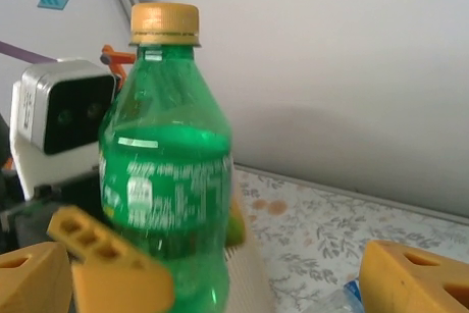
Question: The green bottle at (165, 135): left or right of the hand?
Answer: left

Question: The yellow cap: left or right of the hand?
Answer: left

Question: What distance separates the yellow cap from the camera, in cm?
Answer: 17.2 cm

